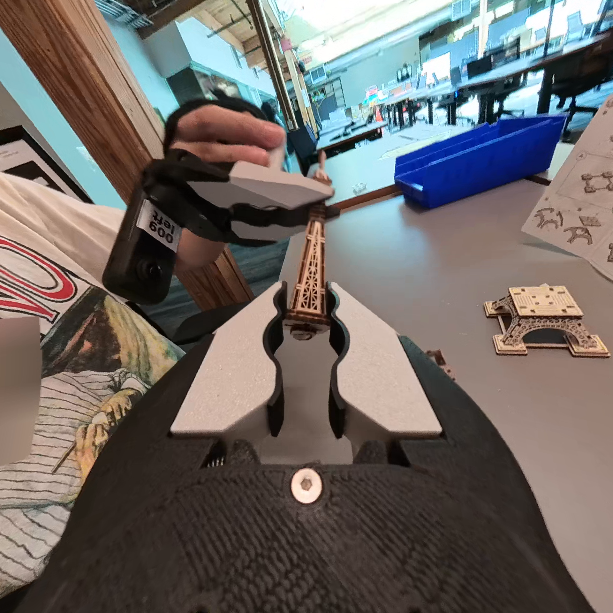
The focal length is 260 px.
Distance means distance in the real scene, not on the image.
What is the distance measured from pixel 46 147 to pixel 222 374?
3588 mm

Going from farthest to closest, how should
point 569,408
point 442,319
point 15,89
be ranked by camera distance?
point 15,89, point 442,319, point 569,408

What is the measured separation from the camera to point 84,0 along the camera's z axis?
25.69 inches

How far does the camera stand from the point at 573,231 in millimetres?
342

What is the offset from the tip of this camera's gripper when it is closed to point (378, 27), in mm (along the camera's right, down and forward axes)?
(1335, -5182, 4639)

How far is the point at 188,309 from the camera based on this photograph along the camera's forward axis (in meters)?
2.392

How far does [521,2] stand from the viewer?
4230mm

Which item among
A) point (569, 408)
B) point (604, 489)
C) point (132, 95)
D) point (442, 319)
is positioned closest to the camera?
point (604, 489)

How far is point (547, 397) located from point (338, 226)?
24.00 inches

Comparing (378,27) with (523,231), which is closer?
(523,231)

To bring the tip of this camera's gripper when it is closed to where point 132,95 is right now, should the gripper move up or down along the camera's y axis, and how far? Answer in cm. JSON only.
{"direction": "up", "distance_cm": 58.9}

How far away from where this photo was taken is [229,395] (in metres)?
0.071

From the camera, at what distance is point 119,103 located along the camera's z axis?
689 millimetres

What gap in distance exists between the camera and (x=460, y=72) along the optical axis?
3656 millimetres

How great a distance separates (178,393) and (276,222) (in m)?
0.150

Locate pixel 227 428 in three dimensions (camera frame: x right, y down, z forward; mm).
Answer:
(-19, 30, 63)

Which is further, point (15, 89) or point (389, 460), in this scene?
point (15, 89)

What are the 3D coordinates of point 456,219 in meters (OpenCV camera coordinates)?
(0.315, -0.182, 0.539)

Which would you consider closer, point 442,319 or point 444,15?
point 442,319

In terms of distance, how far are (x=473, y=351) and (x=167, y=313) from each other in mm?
2685

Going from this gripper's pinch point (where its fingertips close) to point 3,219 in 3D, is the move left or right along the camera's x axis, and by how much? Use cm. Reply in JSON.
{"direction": "left", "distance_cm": 33.6}

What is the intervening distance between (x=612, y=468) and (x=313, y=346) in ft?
0.938

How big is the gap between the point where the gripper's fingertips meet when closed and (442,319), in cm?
25.6

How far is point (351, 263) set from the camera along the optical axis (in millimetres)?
538

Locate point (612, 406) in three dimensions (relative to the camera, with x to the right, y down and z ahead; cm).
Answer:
(24.5, 8.0, 20.5)

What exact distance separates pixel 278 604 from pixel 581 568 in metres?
0.227

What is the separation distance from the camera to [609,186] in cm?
30.6
